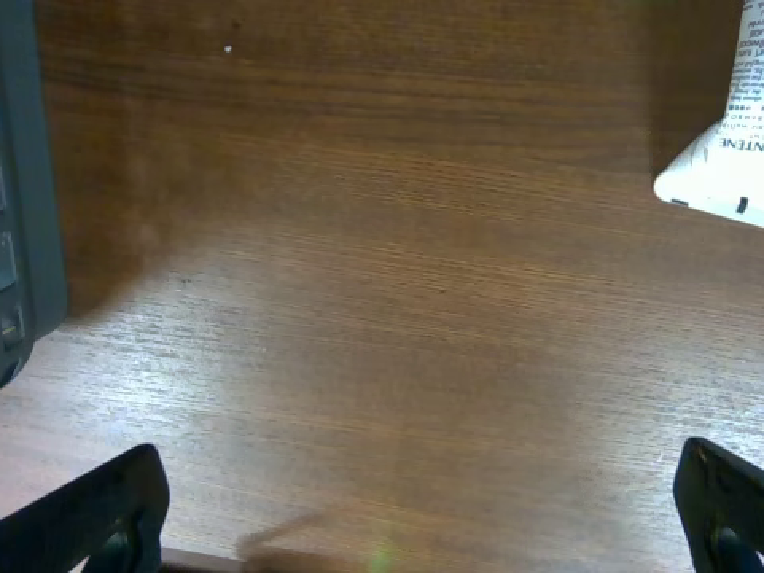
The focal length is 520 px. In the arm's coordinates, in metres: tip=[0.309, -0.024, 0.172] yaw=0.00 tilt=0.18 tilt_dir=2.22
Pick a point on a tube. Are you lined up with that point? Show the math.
Tube: at (758, 174)
Where the gripper would land: (462, 246)
Offset right in the image ~ 0.116 m
Offset up in the image ~ 0.044 m
Image right, in the arm's axes = (cos(yaw), sin(yaw)) = (cos(0.00), sin(0.00)) = (1.000, 0.000)
Image up, in the arm's axes = (-sin(yaw), cos(yaw)) = (0.000, 1.000)
Move = offset right * image right + offset up * image up = 0.116 * (1.000, 0.000) + 0.044 * (0.000, 1.000) = (0.116, 0.044) m
New position = tip + move = (0.309, -0.024) + (0.116, 0.044) = (0.425, 0.020) m
Distance to move = sqrt(0.116**2 + 0.044**2) = 0.124 m
Lined up (within 0.02 m)? 0.124 >= 0.02, so no
